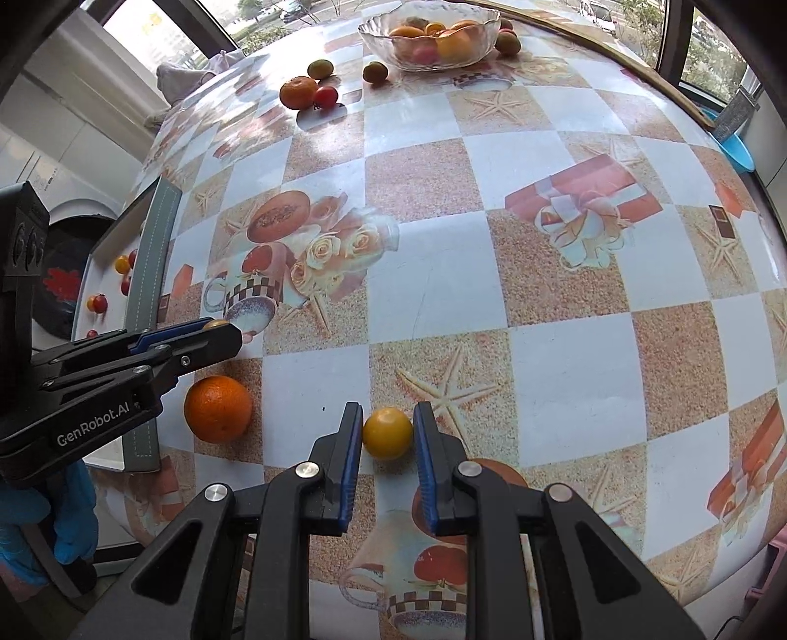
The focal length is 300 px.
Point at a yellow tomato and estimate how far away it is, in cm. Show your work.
Position in the image: (386, 434)
Edge pixels: (387, 407), (387, 460)
Size in the image = 460 - 407 = 53 px
Real size ≈ 2.2 cm
Depth = focal length × real size / size in the image = 300 × 2.2 / 53 = 12.5 cm
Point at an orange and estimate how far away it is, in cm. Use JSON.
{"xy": [217, 407], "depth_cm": 12.9}
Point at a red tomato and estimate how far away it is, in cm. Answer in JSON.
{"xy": [326, 96], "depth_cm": 19.2}
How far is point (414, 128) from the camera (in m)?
0.172
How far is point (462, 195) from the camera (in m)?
0.149
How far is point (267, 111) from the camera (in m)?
0.240
